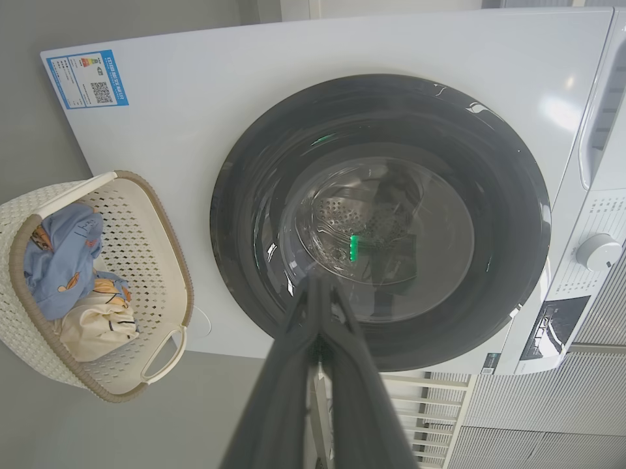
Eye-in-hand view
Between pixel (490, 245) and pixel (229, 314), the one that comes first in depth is pixel (490, 245).
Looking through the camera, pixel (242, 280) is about 496 mm away.
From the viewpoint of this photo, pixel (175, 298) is 553 mm away.
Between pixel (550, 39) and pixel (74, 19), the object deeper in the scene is pixel (74, 19).
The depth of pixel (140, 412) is 647 mm.
